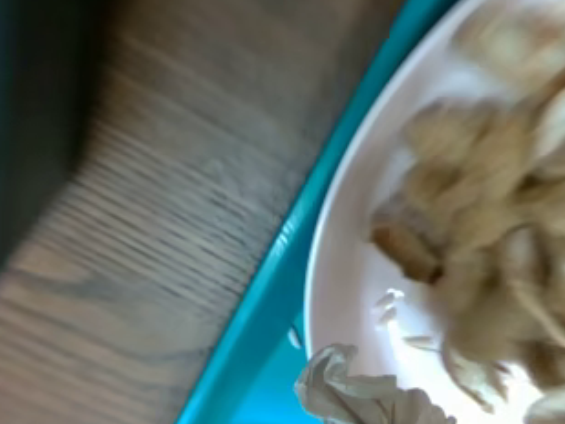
Camera distance of pixel [286, 159] in cm? Format: JSON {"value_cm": 13.5}
Looking at this photo, is pixel [202, 77] farther from the camera than pixel [156, 313]? Format: JSON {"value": false}
Give me the range from the camera to pixel [61, 295]. [cm] Format: JSON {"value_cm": 17.1}
